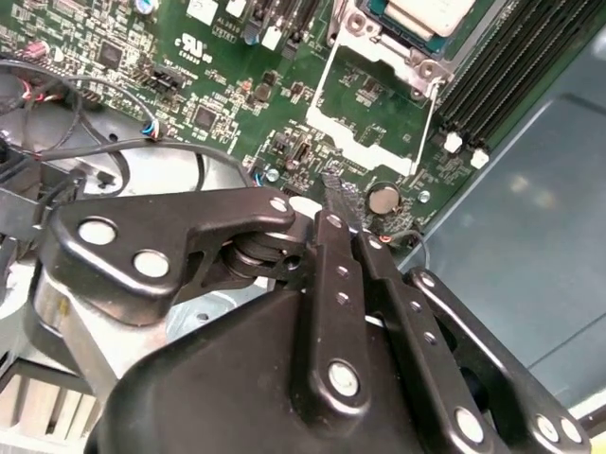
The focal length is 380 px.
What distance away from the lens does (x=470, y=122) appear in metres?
0.218

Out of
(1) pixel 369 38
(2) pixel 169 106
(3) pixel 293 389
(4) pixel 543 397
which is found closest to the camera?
(3) pixel 293 389

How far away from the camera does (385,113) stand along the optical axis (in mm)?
219

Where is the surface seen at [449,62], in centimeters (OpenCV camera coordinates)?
(8.0, -8.8, 20.3)

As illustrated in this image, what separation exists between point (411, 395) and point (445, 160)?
0.191m

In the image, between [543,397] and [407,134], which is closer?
[543,397]

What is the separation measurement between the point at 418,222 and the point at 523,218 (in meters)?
0.077

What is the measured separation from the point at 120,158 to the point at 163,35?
7.4cm

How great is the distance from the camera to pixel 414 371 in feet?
0.249

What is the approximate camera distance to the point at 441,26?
18.7cm

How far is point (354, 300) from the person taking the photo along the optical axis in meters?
0.084

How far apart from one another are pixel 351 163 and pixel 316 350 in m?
0.185

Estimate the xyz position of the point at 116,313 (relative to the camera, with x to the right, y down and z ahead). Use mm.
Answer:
(-33, 16, 66)

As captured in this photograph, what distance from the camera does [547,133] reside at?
0.200 metres

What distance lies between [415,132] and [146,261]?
0.195 m

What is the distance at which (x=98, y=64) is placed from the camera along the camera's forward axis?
0.205 metres

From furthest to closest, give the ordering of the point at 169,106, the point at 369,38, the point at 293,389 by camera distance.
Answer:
the point at 169,106, the point at 369,38, the point at 293,389

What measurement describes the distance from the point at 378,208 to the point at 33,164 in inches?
7.69

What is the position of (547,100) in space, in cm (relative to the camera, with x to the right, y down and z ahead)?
(13.8, -7.0, 20.8)

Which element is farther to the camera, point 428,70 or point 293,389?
point 428,70

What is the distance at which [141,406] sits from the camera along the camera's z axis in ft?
0.162

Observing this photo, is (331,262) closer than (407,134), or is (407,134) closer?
(331,262)

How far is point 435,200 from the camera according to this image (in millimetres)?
252
